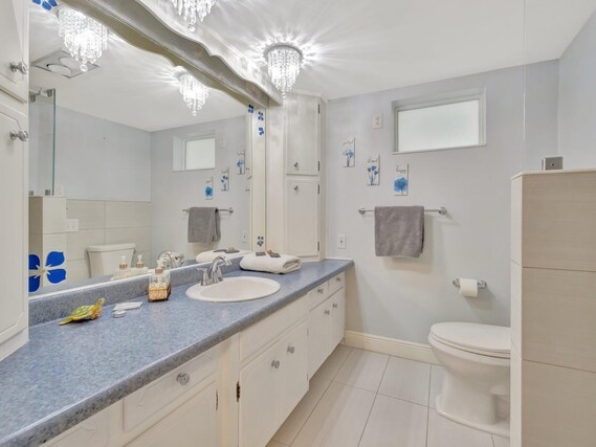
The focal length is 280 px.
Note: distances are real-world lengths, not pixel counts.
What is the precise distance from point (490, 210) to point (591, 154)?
24.6 inches

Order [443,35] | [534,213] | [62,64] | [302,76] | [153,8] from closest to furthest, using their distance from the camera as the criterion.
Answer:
[534,213] < [62,64] < [153,8] < [443,35] < [302,76]

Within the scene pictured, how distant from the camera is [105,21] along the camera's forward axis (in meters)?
1.24

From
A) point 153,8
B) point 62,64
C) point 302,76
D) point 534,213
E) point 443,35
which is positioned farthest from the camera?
point 302,76

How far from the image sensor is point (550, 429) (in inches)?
34.2

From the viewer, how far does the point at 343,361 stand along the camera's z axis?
2.18 meters

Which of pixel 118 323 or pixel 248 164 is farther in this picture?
pixel 248 164

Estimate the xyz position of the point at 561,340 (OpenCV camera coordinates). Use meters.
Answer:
(0.86, 0.38, 0.85)

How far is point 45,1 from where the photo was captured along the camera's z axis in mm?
1058

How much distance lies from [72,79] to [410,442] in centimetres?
230

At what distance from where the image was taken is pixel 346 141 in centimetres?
238

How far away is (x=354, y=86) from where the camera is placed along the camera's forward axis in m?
2.18

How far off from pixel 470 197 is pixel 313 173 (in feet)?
3.98

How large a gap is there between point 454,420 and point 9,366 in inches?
77.6

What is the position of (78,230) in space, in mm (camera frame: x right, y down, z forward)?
(-905, 30, 1190)

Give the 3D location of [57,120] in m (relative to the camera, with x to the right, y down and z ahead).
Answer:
(-0.93, -0.40, 1.12)

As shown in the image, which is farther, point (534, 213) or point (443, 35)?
point (443, 35)

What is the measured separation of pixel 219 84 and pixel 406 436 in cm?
235

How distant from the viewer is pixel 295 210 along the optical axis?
2287 millimetres

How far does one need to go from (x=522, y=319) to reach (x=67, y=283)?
1.71m

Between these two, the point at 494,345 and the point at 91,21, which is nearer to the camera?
the point at 91,21

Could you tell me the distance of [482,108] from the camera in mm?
1985

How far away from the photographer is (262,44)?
1705 millimetres
